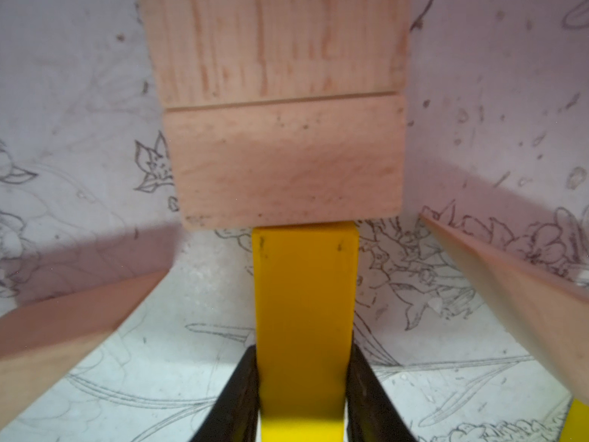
Is the spot at <161, 140> less than 10 cm from the camera? (Y/N) Y
I need to know if the spot at <308, 358> is closer than 3.9 cm to the camera. (Y/N) N
Would you say the spot at <573, 402> sits under 18 cm away from the camera? (Y/N) Y
Work out how far the spot at <298, 286> is from the camera's viewpoint. I need it in cm. 7.5 cm
